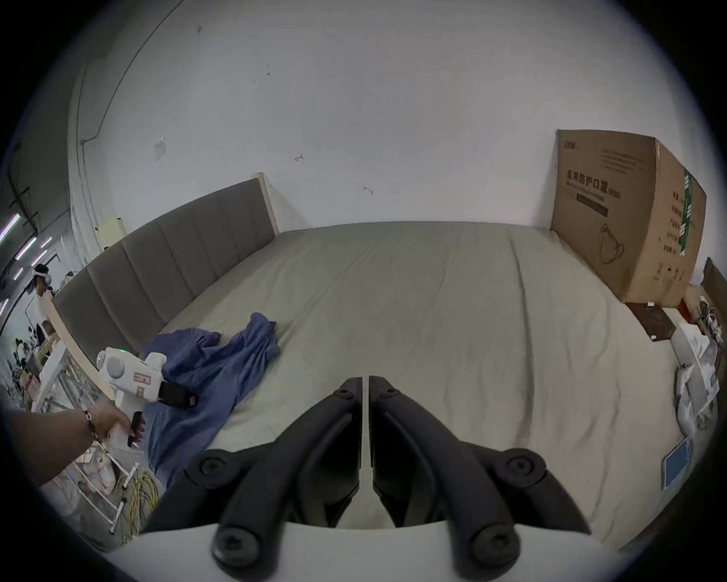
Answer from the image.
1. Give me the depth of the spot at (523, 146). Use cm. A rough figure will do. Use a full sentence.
From the viewpoint of this photo, the spot at (523, 146) is 62 centimetres away.
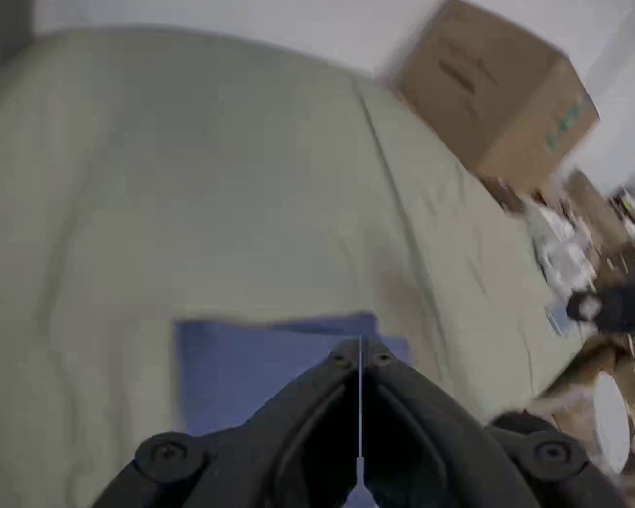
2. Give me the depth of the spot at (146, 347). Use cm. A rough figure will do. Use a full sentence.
From the viewpoint of this photo, the spot at (146, 347) is 23 centimetres away.
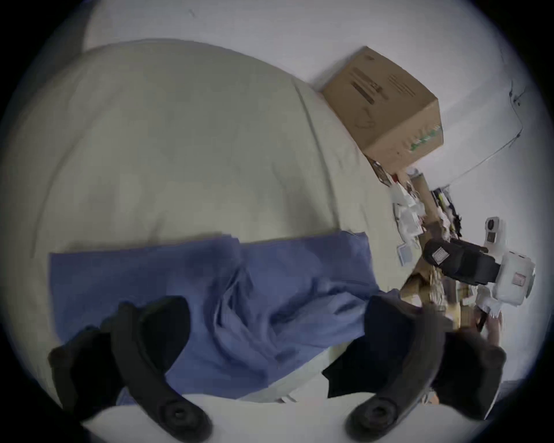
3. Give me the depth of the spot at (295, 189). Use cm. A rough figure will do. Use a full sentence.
From the viewpoint of this photo, the spot at (295, 189) is 26 centimetres away.
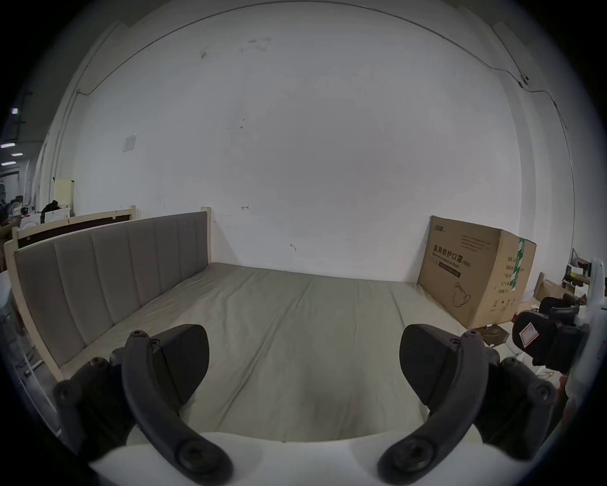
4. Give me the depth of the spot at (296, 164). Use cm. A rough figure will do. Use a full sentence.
From the viewpoint of this photo, the spot at (296, 164) is 102 centimetres away.
